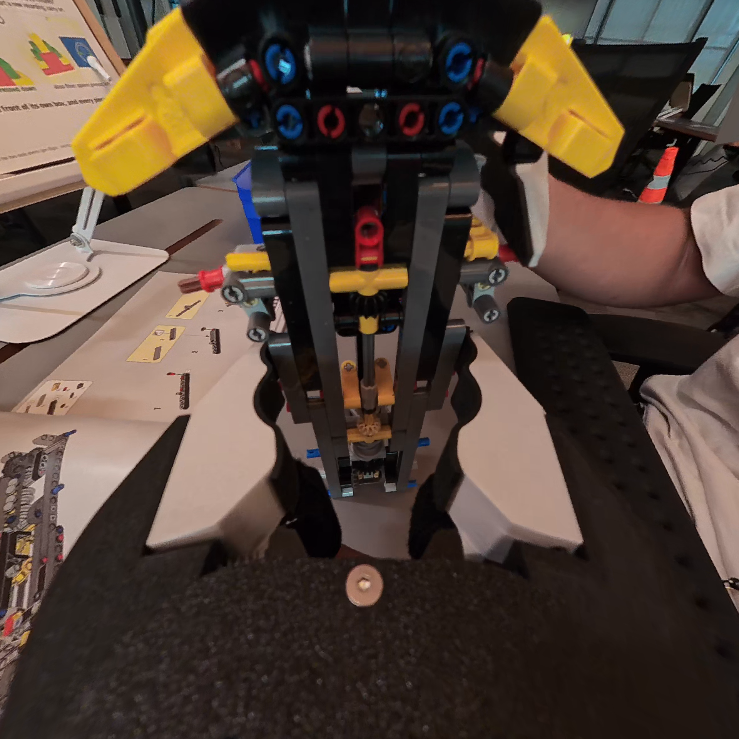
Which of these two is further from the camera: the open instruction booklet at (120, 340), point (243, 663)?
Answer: The open instruction booklet at (120, 340)
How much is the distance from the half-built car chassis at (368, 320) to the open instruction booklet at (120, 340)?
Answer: 35 cm
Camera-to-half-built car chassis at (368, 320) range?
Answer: 10 cm
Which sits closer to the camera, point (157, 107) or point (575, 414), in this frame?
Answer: Point (157, 107)
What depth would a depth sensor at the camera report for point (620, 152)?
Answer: 91 cm
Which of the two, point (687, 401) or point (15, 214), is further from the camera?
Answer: Point (15, 214)
